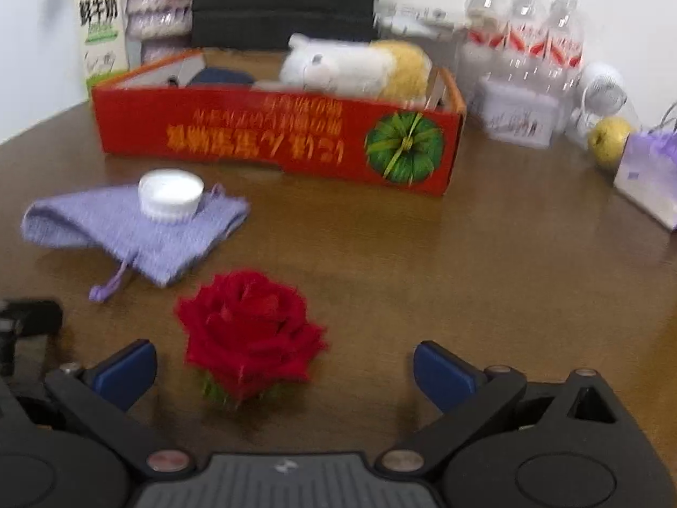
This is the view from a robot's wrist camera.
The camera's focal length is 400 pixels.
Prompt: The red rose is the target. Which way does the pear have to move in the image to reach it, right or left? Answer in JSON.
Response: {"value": "left"}

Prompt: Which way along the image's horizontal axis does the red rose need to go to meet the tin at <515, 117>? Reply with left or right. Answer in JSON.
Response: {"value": "right"}

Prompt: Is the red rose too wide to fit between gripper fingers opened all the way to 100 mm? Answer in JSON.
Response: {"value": false}

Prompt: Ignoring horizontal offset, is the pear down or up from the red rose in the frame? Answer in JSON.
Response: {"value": "up"}

